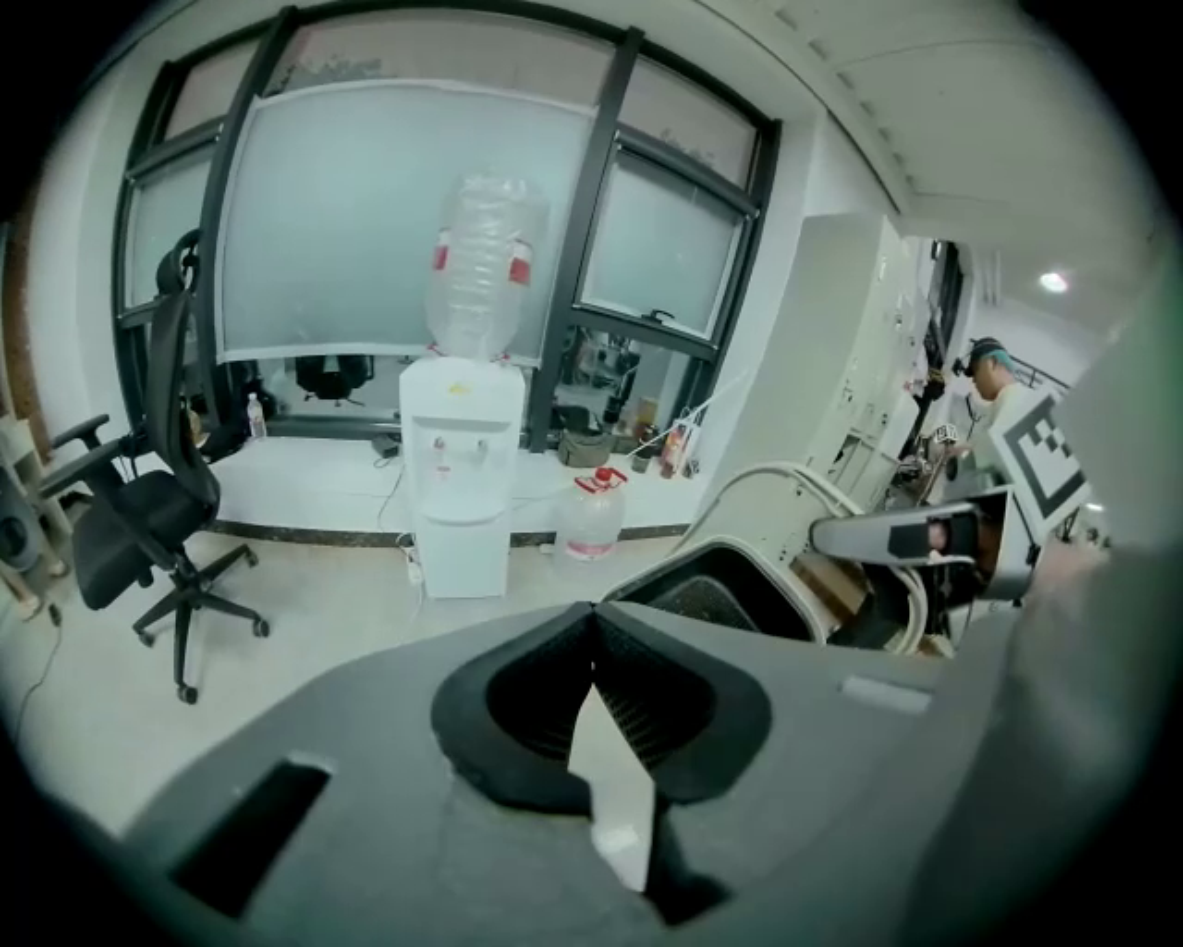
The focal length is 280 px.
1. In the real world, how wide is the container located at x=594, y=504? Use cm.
25.8 cm
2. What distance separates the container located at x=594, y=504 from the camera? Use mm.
1048 mm
